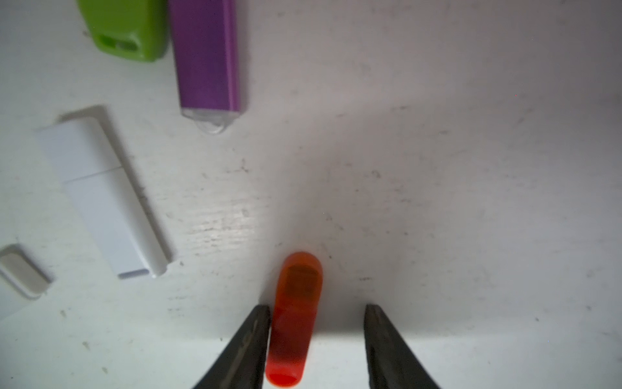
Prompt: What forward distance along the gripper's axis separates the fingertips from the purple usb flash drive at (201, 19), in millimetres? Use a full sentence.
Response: Depth-wise, along the approach, the purple usb flash drive at (201, 19) lies in front of the fingers by 7 mm.

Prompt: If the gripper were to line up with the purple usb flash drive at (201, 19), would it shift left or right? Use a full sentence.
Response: The purple usb flash drive at (201, 19) lies to the gripper's left.

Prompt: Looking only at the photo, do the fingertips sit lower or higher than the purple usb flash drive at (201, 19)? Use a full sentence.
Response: The fingertips are lower in the photo.

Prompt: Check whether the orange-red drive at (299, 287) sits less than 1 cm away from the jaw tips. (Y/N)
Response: N.

